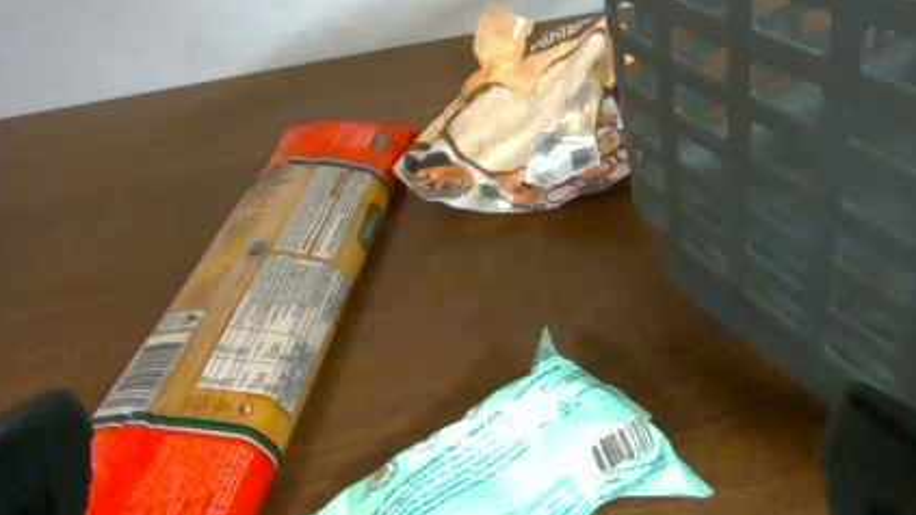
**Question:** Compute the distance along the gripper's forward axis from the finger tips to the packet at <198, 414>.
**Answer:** Around 5.4 in.

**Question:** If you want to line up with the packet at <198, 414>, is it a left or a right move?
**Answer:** Left.

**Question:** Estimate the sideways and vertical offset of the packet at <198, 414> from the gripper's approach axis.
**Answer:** Left: 4.4 in, down: 5.3 in.

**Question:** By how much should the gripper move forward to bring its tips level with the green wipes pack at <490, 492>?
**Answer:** Around 3.6 in.

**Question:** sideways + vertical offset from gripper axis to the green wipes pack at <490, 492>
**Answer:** Right: 0.1 in, down: 4.8 in.

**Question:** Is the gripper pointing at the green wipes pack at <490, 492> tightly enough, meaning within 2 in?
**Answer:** No.

